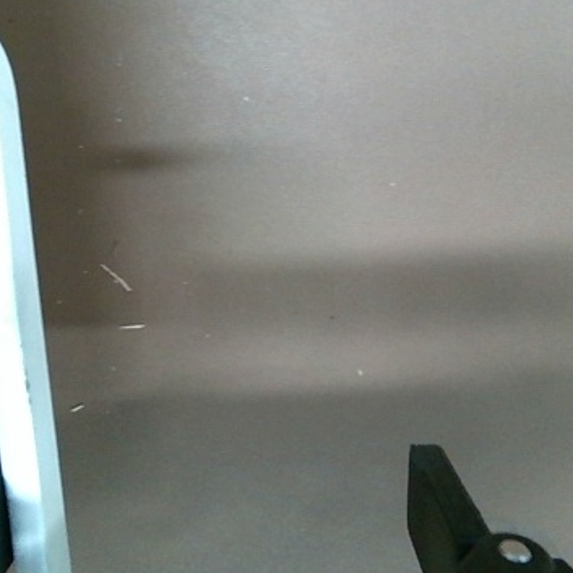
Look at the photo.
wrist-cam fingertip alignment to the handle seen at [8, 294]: Left by 1.6 inches, up by 2.0 inches
